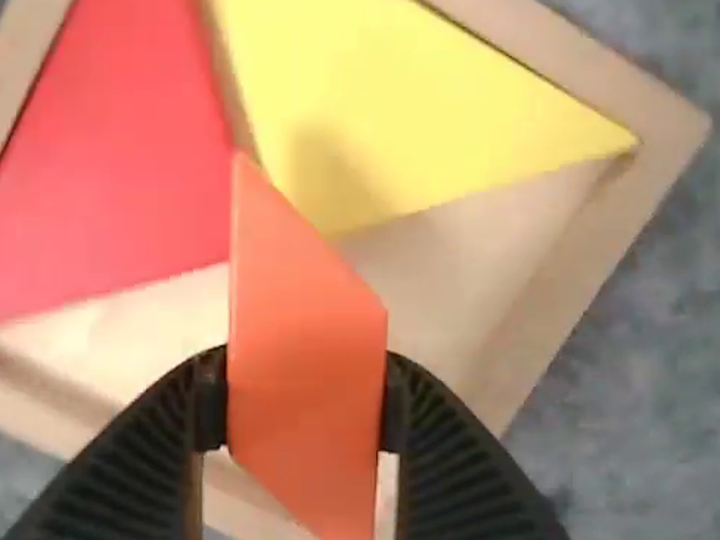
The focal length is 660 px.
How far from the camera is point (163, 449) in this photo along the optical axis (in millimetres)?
94

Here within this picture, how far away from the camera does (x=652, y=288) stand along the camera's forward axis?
0.14 meters

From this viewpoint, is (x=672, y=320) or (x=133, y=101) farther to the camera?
(x=672, y=320)

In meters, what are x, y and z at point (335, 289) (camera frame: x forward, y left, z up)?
(0.106, 0.004, -0.003)

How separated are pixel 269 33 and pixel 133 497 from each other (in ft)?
0.26

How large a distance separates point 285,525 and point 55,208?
8.0 cm

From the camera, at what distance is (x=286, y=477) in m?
0.11

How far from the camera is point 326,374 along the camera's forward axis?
108 mm

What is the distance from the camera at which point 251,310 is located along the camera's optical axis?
4.17 inches

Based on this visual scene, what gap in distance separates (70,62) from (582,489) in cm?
13.7

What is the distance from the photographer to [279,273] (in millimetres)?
105

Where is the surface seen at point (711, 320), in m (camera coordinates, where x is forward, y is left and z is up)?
(0.145, -0.075, -0.011)

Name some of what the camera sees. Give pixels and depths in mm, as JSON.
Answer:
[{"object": "red triangle", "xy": [102, 189], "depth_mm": 120}, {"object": "yellow triangle", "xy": [368, 101], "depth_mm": 120}, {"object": "orange parallelogram", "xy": [301, 350], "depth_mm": 107}]

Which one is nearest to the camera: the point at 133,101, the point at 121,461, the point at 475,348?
the point at 121,461

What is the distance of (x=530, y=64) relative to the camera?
4.82 inches

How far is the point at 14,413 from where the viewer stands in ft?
0.43

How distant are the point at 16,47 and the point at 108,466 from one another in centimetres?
7.4

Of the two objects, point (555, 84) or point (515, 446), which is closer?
point (555, 84)
